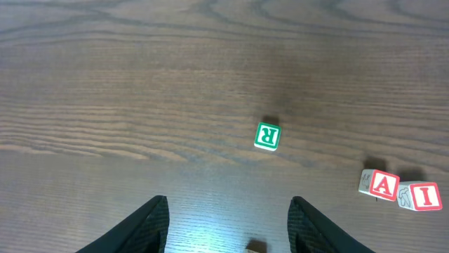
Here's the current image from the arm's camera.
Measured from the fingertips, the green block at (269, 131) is 210 millimetres away.
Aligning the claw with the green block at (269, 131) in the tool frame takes 56 millimetres right and 63 millimetres down.
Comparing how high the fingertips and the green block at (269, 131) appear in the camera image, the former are lower.
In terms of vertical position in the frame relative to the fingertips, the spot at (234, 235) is further down.
